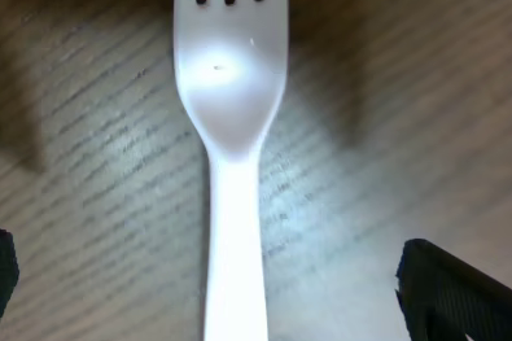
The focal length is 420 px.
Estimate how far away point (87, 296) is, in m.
0.13
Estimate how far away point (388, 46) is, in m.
0.10
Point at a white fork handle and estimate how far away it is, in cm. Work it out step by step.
Pixel: (235, 302)
Endpoints: (210, 252), (261, 252)
Size in the image = 261 - 210 = 51 px
True size ≈ 1.5 cm
Depth = focal length · true size / size in the image = 420 · 1.5 / 51 = 12.4 cm
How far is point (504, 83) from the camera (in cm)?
10.5
